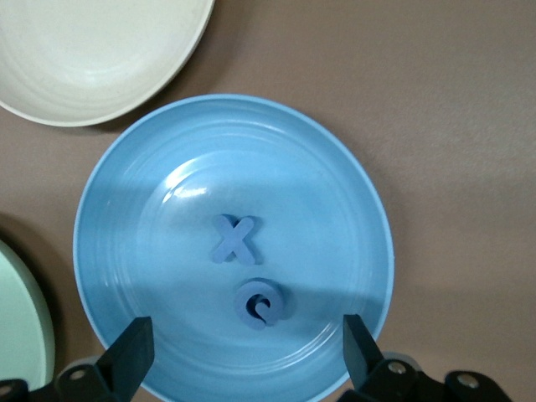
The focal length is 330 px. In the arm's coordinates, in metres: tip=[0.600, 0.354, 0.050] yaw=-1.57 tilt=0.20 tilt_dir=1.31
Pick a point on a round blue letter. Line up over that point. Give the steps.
Round blue letter: at (261, 304)
Going straight down, the gripper lands at: (264, 293)
Error right in the picture: about -0.002 m
Error up in the picture: about -0.008 m
Picture right, in the arm's axes = (cos(yaw), sin(yaw)) = (cos(-1.57), sin(-1.57)) = (0.001, -1.000)
Picture up, in the arm's axes = (-sin(yaw), cos(yaw)) = (1.000, 0.001)
Move = error right * picture right + error up * picture up = -0.002 * (0.001, -1.000) + (-0.008) * (1.000, 0.001) = (-0.008, 0.002) m
Target = tip + move = (0.600, 0.354) + (-0.008, 0.002) = (0.592, 0.356) m
Length of the move = sqrt((-0.008)^2 + 0.002^2) = 0.008 m
Lined up before the move (within 0.02 m)? 0.008 < 0.02, so yes
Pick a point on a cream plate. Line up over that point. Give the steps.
Cream plate: at (93, 50)
Going straight down, the gripper lands at: (264, 293)
Error right in the picture: about -0.116 m
Error up in the picture: about 0.159 m
Picture right, in the arm's axes = (cos(yaw), sin(yaw)) = (cos(-1.57), sin(-1.57)) = (0.001, -1.000)
Picture up, in the arm's axes = (-sin(yaw), cos(yaw)) = (1.000, 0.001)
Move = error right * picture right + error up * picture up = -0.116 * (0.001, -1.000) + 0.159 * (1.000, 0.001) = (0.159, 0.116) m
Target = tip + move = (0.600, 0.354) + (0.159, 0.116) = (0.759, 0.470) m
Length of the move = sqrt(0.159^2 + 0.116^2) = 0.197 m
Lined up before the move (within 0.02 m)? 0.197 >= 0.02, so no
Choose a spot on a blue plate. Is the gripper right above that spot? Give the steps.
Blue plate: at (126, 252)
Going straight down, the gripper lands at: (264, 293)
Error right in the picture: about -0.094 m
Error up in the picture: about 0.023 m
Picture right, in the arm's axes = (cos(yaw), sin(yaw)) = (cos(-1.57), sin(-1.57)) = (0.001, -1.000)
Picture up, in the arm's axes = (-sin(yaw), cos(yaw)) = (1.000, 0.001)
Move = error right * picture right + error up * picture up = -0.094 * (0.001, -1.000) + 0.023 * (1.000, 0.001) = (0.023, 0.094) m
Target = tip + move = (0.600, 0.354) + (0.023, 0.094) = (0.623, 0.448) m
Length of the move = sqrt(0.023^2 + 0.094^2) = 0.097 m
Lined up (within 0.02 m)? 0.097 >= 0.02, so no
